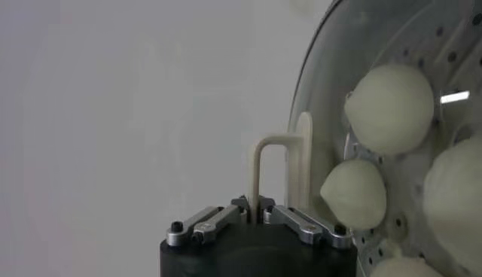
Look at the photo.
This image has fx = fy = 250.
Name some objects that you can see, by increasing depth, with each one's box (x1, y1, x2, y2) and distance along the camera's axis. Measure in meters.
1. white steamed bun: [344, 65, 434, 154]; 0.189 m
2. white steamed bun: [320, 160, 386, 230]; 0.246 m

